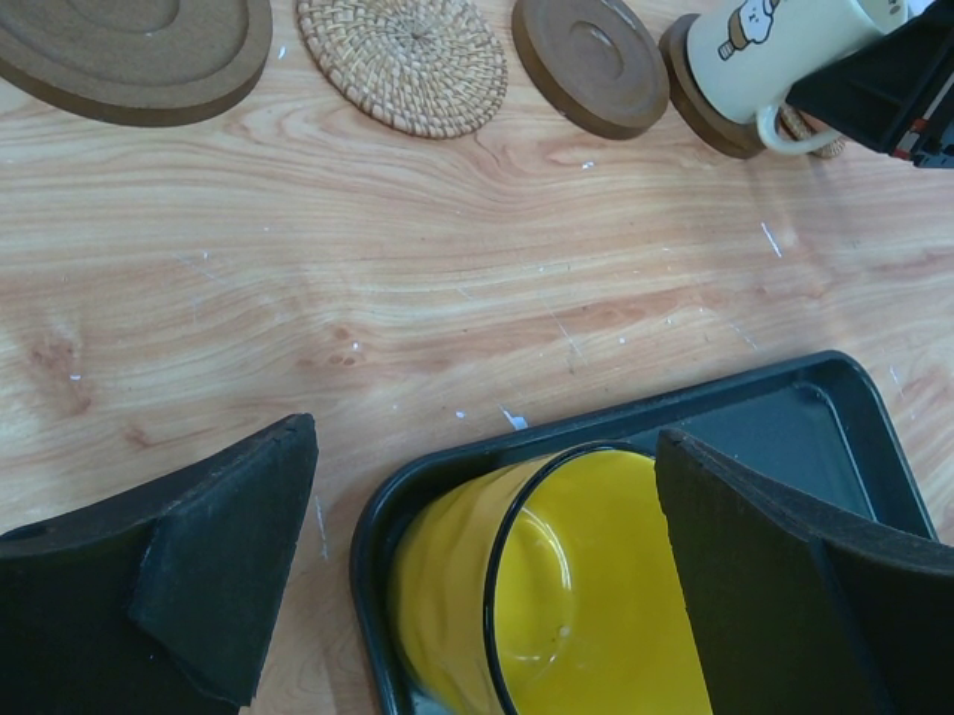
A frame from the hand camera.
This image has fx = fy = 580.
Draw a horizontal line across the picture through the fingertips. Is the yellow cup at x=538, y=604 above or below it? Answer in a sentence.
The yellow cup at x=538, y=604 appears below the fingertips in the picture.

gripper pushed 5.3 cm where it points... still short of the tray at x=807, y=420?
yep

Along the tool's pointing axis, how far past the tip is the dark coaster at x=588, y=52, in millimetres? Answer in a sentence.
In the pointing direction, the distance still to close between the jaws and the dark coaster at x=588, y=52 is 279 mm.

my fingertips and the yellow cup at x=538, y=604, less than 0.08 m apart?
nope

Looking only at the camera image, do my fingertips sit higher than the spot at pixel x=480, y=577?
Yep.

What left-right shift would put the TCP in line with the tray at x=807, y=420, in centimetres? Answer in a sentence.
Compared with the fingertips, the tray at x=807, y=420 sits off to the side by 19.5 cm right.

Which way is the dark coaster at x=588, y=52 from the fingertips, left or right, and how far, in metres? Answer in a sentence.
Compared with the fingertips, the dark coaster at x=588, y=52 sits off to the side by 0.055 m right.

